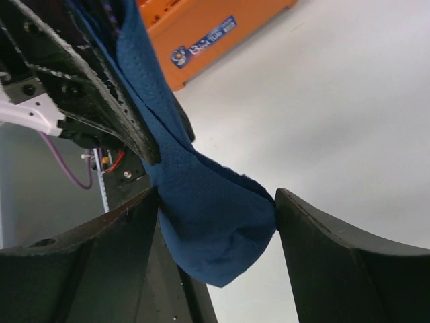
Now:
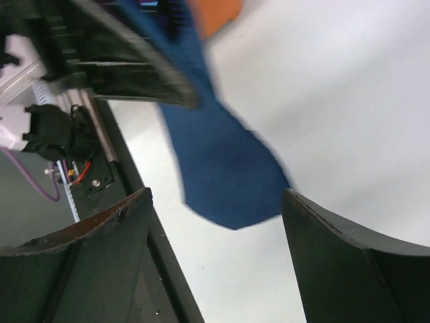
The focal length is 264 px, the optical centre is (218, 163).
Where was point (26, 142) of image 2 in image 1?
[61, 129]
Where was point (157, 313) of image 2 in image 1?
[174, 318]
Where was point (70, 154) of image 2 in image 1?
[104, 143]
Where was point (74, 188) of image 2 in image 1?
[106, 176]
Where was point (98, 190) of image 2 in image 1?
[129, 181]
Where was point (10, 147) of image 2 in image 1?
[47, 132]
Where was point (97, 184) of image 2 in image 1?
[128, 175]
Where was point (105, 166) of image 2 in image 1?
[138, 158]
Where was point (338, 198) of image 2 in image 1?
[394, 228]
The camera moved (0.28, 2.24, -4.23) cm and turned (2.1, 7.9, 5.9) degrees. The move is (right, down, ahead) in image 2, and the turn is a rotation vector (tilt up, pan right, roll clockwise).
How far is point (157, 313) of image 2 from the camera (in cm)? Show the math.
Match in image 1: (174, 318)
Lens distortion: small
With the camera's turn undone = (174, 318) rotated by (-2.1, -7.9, -5.9) degrees = (152, 342)
Disparity in y = 342 - 313 = 29 px
Pixels from centre = 342 - 163 = 179 px
Depth = (focal length · move down - pixels from centre · move ahead) / disparity = (264 · 2.24 - 179 · (-4.23)) / 29 = (591.36 - (-757.17)) / 29 = 1348.53 / 29 = 46.5 cm
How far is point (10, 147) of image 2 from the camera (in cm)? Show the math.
Match in image 1: (47, 132)
Lens distortion: small
With the camera's turn undone = (47, 132) rotated by (-2.1, -7.9, -5.9) degrees = (-12, 161)
Disparity in x = -12 - 10 = -22 px
Pixels from centre = -12 - 218 = -230 px
Depth = (focal length · move right - pixels from centre · move ahead) / disparity = (264 · 0.28 - (-230) · (-4.23)) / (-22) = (73.92 - 972.9) / (-22) = -898.98 / (-22) = 40.9 cm
